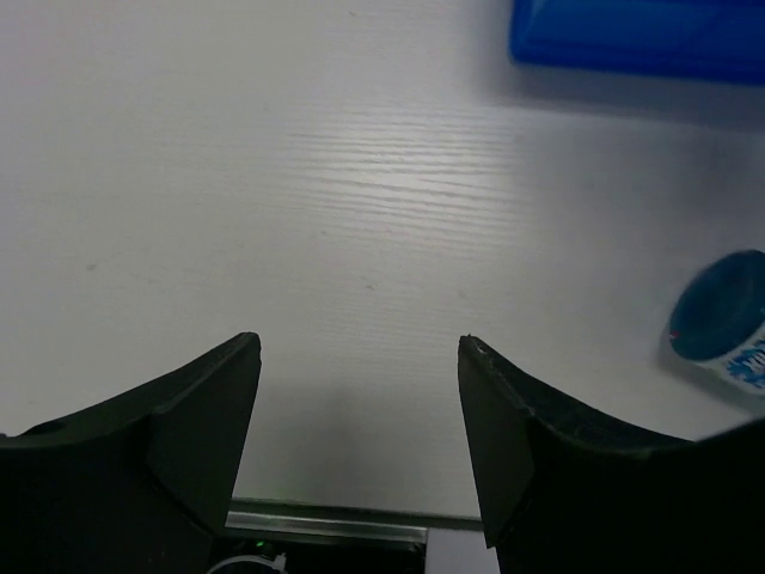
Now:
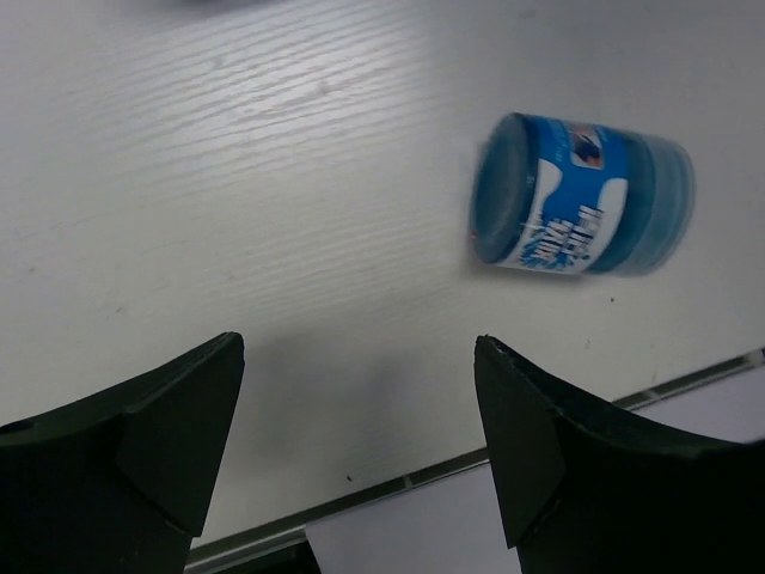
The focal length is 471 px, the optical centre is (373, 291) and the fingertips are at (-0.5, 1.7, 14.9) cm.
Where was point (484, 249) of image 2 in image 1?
[687, 347]
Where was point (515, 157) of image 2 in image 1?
[751, 283]
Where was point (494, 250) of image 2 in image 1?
[705, 348]
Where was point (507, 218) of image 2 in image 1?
[732, 326]
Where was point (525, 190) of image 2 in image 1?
[757, 312]
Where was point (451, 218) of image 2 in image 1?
[653, 315]
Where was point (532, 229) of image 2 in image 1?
[757, 339]
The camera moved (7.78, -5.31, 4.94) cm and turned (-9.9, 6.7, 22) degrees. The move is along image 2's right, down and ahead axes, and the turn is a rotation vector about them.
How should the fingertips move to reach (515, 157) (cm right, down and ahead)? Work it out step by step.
Same point in image 1: (751, 283)
Lens distortion: small
With the camera's turn undone = (751, 283) rotated by (9.9, -6.7, -22) degrees = (639, 79)
Disparity in x = 639 - 515 = 124 px
Pixels from centre = 639 - 373 = 266 px
Depth = (focal length * move right - pixels from centre * move ahead) / disparity = (471 * 7.78 - 266 * 4.94) / 124 = (3664.38 - 1314.04) / 124 = 2350.34 / 124 = 19.0 cm
Right of the camera = (x - centre x) * depth / focal length = (515 - 373) * 19.0 / 471 = 5.7 cm
Down from the camera = (y - centre y) * depth / focal length = (157 - 291) * 19.0 / 471 = -5.4 cm
Offset = (right, down, depth) - fingertips = (5.7, -5.4, 19.0) - (-0.5, 1.7, 14.9) = (6.2, -7.1, 4.1) cm
Between the fingers? no
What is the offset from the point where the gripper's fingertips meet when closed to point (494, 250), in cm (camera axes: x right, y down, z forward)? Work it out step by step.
Same point in image 1: (705, 348)
Lens distortion: small
With the camera's turn undone = (705, 348) rotated by (9.9, -6.7, -22) degrees = (616, 156)
Disparity in x = 616 - 494 = 122 px
Pixels from centre = 616 - 373 = 243 px
Depth = (focal length * move right - pixels from centre * move ahead) / disparity = (471 * 7.78 - 243 * 4.94) / 122 = (3664.38 - 1200.42) / 122 = 2463.96 / 122 = 20.2 cm
Right of the camera = (x - centre x) * depth / focal length = (494 - 373) * 20.2 / 471 = 5.2 cm
Down from the camera = (y - centre y) * depth / focal length = (250 - 291) * 20.2 / 471 = -1.8 cm
Offset = (right, down, depth) - fingertips = (5.2, -1.8, 20.2) - (-0.5, 1.7, 14.9) = (5.7, -3.5, 5.3) cm
Between the fingers? no
